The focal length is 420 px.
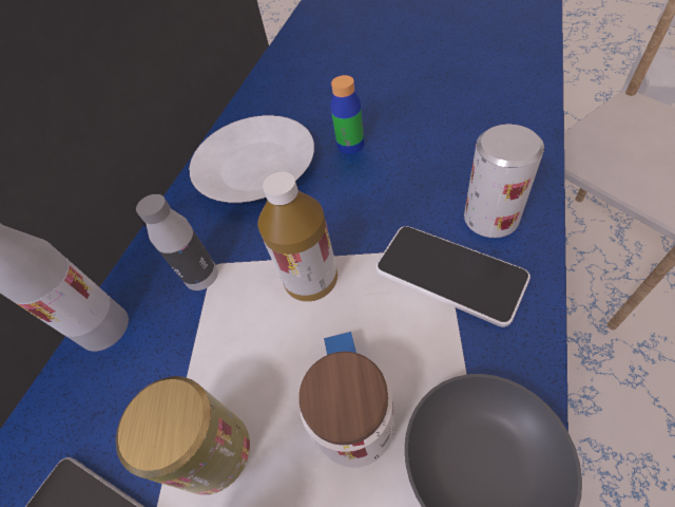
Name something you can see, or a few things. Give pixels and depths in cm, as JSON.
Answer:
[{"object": "bottle", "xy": [297, 239], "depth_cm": 39.9}, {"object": "phone", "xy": [455, 275], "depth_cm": 47.5}, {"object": "can", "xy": [501, 179], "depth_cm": 42.9}]

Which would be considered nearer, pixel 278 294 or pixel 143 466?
pixel 143 466

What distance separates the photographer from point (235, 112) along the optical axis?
73.9cm

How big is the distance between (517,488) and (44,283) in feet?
1.515

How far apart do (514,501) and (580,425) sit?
1.002 m

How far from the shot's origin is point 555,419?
0.352 meters

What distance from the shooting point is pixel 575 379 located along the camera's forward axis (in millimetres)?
1226

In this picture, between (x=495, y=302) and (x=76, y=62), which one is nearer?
(x=495, y=302)

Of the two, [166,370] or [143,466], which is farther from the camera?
[166,370]

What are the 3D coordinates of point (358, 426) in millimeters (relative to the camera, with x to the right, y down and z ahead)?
(15, 128, 308)

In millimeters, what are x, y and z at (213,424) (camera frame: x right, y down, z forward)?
(-96, 132, 322)

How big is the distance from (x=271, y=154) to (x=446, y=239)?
306 mm

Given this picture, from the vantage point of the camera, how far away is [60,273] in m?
0.406

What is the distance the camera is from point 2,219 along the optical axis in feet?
2.201

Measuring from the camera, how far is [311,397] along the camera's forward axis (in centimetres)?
32.5

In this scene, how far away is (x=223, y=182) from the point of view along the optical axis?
0.627 meters

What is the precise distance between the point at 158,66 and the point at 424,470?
96.8 centimetres

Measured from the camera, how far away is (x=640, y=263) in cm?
141.8
